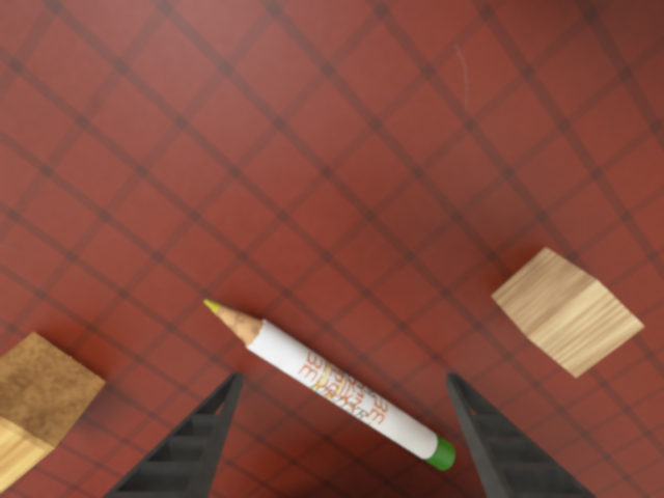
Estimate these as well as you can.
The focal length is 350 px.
**What's the distance from the claw tips to the pen?**
0.006 m.

**Must the jaws be moved left so they line up with the cube @ (565, 311)?
A: Yes
B: No**
B

**Specify the displacement of the fingertips to the surface at (535, 387), resolved along the gripper's left-right, up-down and forward-back axes.
A: 0.065 m to the left; 0.008 m down; 0.006 m forward
B: 0.065 m to the right; 0.008 m down; 0.006 m forward**
B

**Q: how far are the fingertips from the block @ (38, 403)?
A: 0.085 m
B: 0.170 m
C: 0.042 m**
A

**If the jaws kept going straight ahead, would they pass within 0.03 m of the surface at (399, 459)?
A: Yes
B: No**
B

